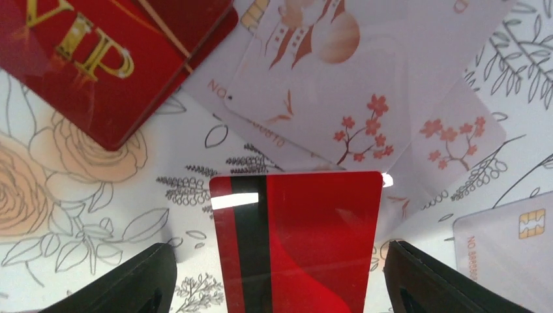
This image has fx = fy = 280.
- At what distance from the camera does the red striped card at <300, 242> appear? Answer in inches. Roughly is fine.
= 4
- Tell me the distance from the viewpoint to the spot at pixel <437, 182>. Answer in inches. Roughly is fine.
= 4
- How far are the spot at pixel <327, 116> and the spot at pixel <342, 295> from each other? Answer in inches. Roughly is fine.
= 3
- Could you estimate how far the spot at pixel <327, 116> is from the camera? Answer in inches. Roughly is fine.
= 3
